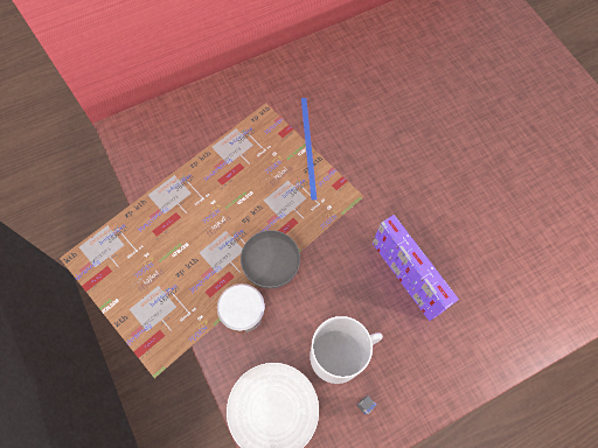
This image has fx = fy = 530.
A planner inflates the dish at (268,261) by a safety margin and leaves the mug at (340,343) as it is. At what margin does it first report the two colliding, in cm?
11
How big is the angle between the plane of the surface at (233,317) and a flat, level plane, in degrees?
1
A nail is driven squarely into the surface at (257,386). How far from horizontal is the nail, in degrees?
57
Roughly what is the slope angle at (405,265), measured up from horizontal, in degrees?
89
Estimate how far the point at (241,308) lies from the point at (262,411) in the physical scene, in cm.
18
